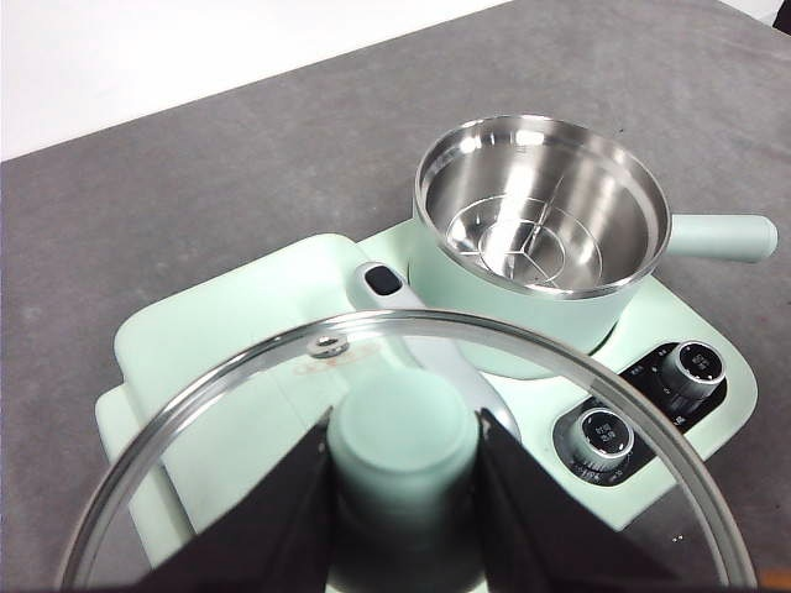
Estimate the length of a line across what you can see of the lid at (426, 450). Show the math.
Physical size ≈ 14.9 cm
Edge pixels: (125, 450), (692, 450)
Size in the image = 692 - 125 = 567 px
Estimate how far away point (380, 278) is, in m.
0.320
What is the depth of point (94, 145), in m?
0.567
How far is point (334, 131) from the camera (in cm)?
59.7
